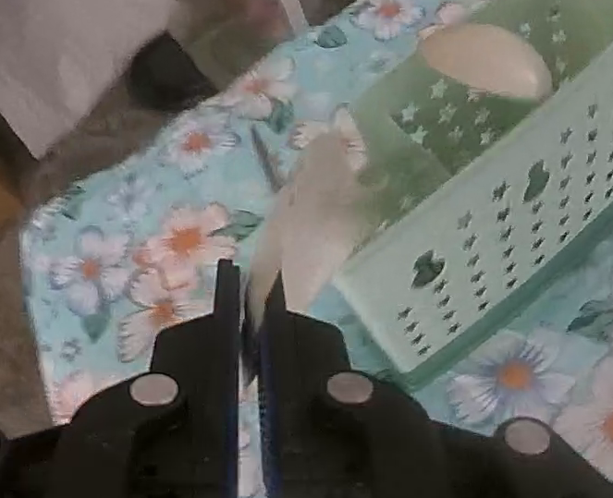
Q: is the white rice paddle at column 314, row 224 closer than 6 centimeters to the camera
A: no
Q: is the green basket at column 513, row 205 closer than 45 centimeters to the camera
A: yes
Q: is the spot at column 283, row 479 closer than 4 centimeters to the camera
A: no
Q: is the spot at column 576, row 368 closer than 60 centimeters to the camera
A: yes
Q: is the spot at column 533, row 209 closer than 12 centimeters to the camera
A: no
